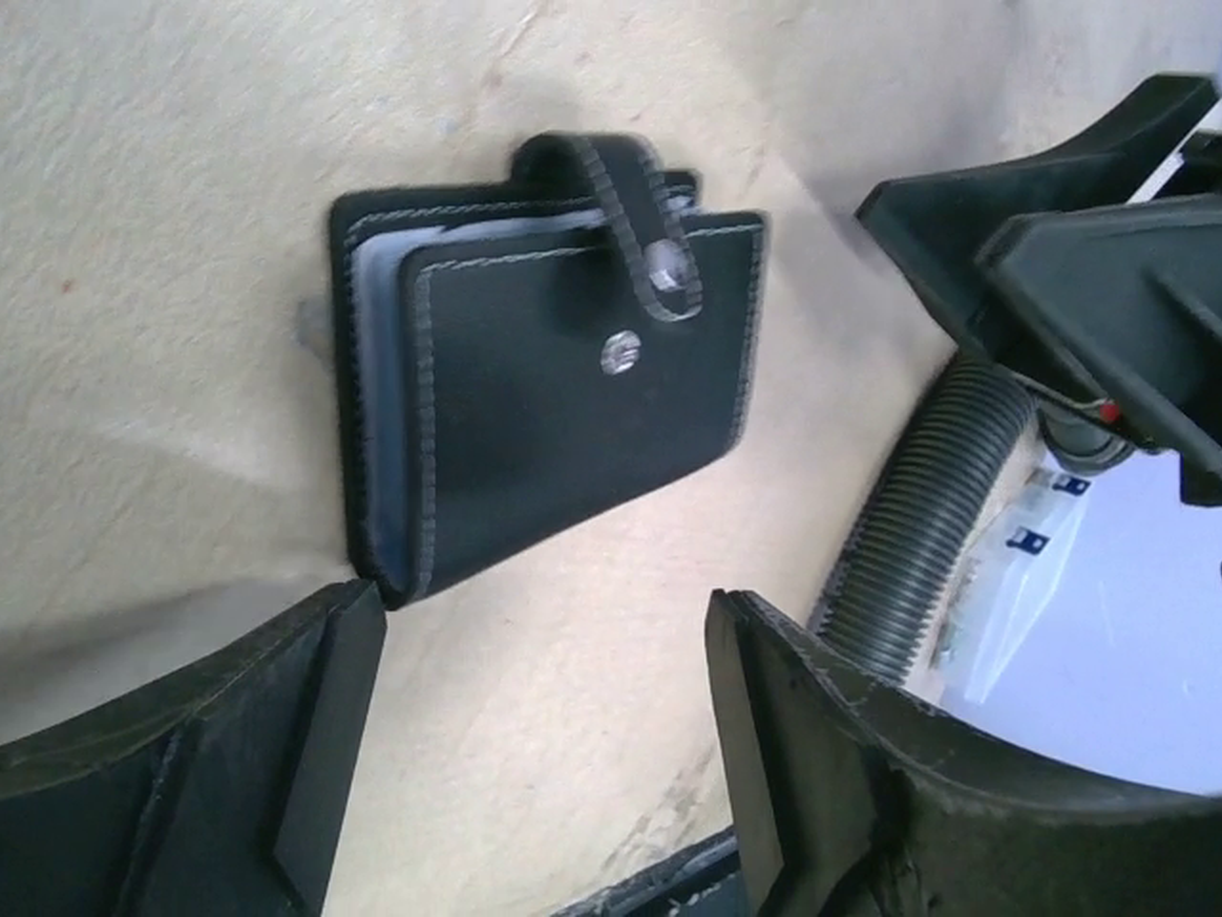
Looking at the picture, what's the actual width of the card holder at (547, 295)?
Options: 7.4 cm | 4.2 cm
7.4 cm
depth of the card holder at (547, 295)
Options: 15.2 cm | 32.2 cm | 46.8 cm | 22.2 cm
15.2 cm
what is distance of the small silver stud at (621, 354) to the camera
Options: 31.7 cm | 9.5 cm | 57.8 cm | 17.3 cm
17.3 cm
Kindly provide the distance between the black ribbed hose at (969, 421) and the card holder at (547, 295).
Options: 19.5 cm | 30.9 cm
30.9 cm
